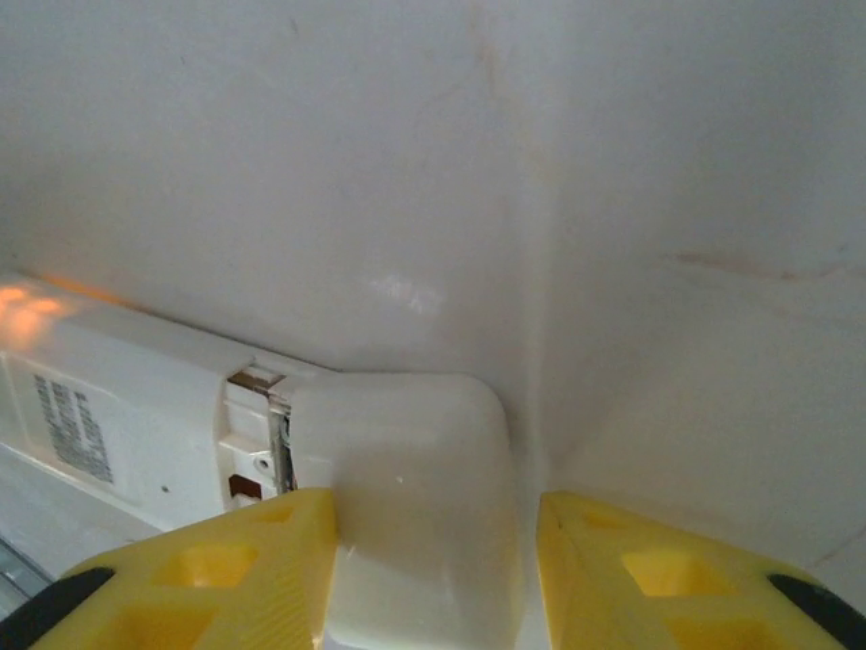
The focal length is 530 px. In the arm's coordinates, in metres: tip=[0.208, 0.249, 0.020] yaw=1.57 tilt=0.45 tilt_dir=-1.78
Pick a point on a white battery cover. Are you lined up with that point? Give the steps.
White battery cover: pixel (406, 501)
Going straight down, the gripper lands at: (438, 515)
Offset right in the picture ≈ -0.003 m
Offset up in the picture ≈ 0.006 m
Picture right, in the arm's axes = (cos(yaw), sin(yaw)) = (cos(1.57), sin(1.57)) = (0.001, 1.000)
Picture up, in the arm's axes = (-sin(yaw), cos(yaw)) = (-1.000, 0.001)
Move = offset right × picture right + offset up × picture up = -0.003 × (0.001, 1.000) + 0.006 × (-1.000, 0.001) = (-0.006, -0.003) m
Target = tip + move = (0.208, 0.249) + (-0.006, -0.003) = (0.202, 0.246) m
Distance to move = √((-0.006)² + (-0.003)²) = 0.007 m
Lined up (within 0.02 m)? 0.007 < 0.02, so yes
